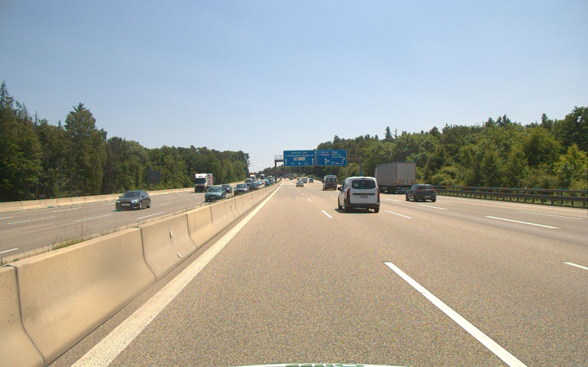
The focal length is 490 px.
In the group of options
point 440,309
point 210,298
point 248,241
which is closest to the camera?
point 440,309

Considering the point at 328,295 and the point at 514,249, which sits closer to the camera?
the point at 328,295

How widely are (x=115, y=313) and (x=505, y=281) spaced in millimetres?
5682

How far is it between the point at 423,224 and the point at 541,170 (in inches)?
1425

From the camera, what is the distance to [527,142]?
58.4 m

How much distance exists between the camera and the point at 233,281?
7.68 meters

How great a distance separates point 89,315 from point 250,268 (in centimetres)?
400

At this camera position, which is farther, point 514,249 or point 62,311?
point 514,249

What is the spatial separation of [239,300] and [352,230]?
983 centimetres

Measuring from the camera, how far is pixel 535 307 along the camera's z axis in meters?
6.12

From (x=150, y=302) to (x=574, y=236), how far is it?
41.1 ft

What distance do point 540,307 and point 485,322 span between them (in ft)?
3.70

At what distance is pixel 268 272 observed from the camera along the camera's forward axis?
849 cm

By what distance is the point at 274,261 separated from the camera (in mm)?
9717

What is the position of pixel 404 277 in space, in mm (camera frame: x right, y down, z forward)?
(1720, 1507, 8059)

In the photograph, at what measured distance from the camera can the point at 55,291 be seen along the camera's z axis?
455 centimetres

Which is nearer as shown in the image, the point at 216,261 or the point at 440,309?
the point at 440,309

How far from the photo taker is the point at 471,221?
19.3 m

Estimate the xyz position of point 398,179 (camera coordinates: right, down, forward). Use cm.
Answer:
(1259, -10, 6247)

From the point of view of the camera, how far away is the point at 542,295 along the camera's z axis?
22.3 ft

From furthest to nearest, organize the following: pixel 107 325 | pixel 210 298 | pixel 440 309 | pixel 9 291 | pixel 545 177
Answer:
pixel 545 177, pixel 210 298, pixel 440 309, pixel 107 325, pixel 9 291

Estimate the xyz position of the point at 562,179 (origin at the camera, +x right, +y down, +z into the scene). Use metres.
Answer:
(23.45, -0.09, 43.96)

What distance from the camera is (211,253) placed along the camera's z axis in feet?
35.0
